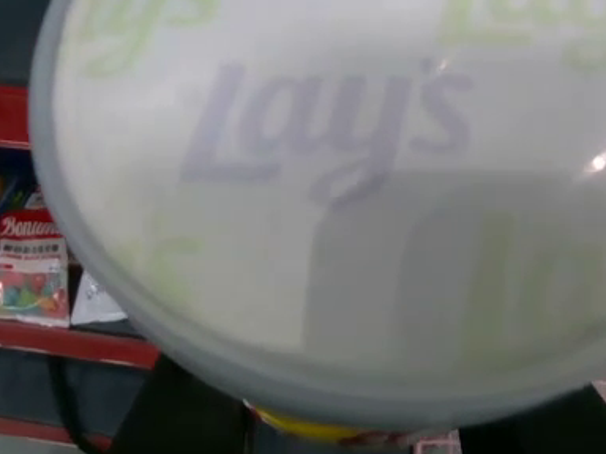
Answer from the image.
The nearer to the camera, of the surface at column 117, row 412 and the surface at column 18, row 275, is the surface at column 18, row 275.
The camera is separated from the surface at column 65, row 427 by 39.3 inches.
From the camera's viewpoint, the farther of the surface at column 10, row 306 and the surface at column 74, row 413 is the surface at column 74, row 413.
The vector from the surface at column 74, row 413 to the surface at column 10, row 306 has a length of 16.0 inches.
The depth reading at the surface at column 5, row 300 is 27.5 inches.
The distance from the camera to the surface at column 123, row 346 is 26.8 inches.
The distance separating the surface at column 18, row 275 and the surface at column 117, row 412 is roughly 16.8 inches.
